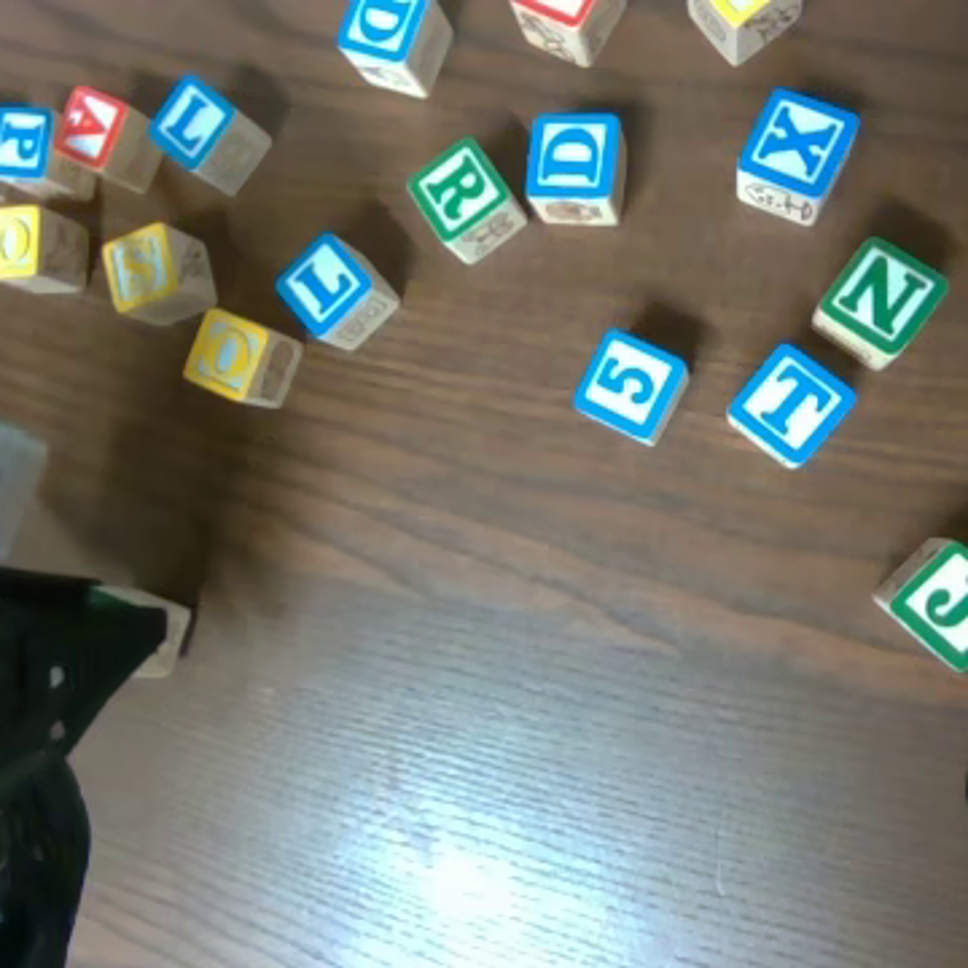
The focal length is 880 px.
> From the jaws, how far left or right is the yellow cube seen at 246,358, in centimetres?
left by 9.9 centimeters
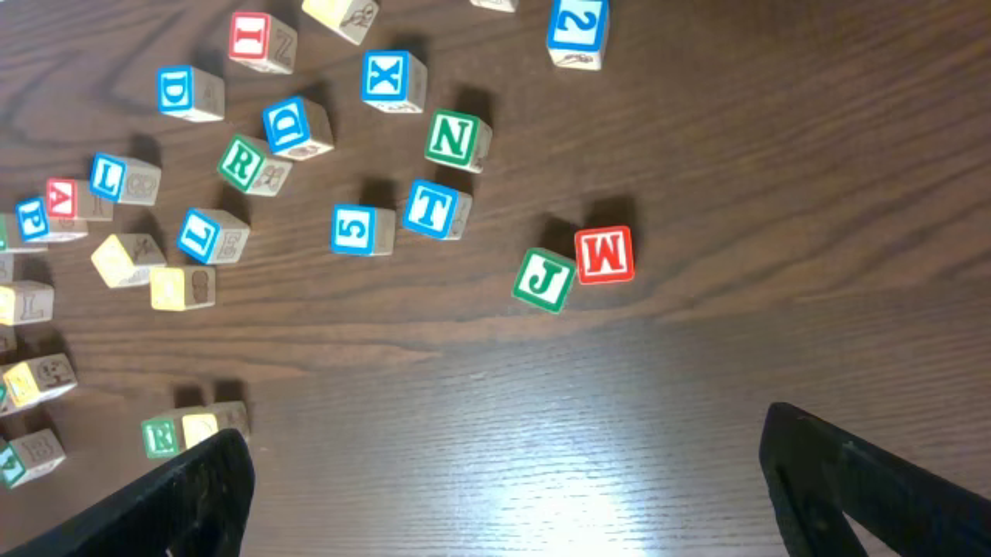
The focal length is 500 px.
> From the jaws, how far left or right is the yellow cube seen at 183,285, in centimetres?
left by 22.1 centimeters
